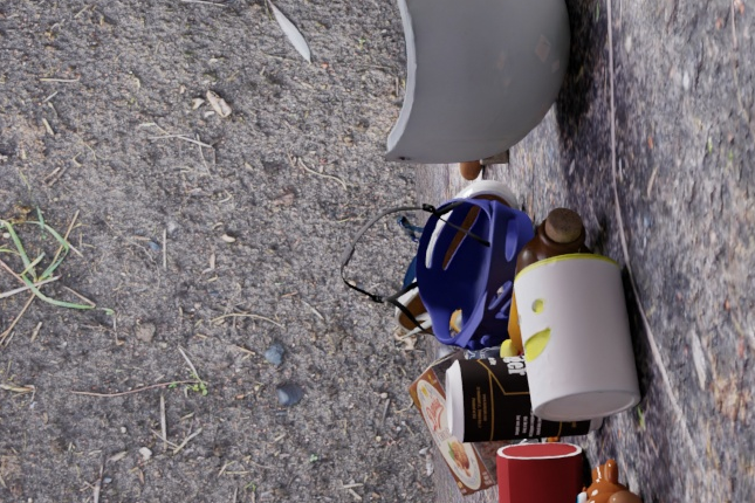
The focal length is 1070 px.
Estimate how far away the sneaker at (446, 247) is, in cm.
139.3
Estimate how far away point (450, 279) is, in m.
1.084
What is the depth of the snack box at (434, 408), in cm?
119.5
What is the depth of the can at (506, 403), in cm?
92.8
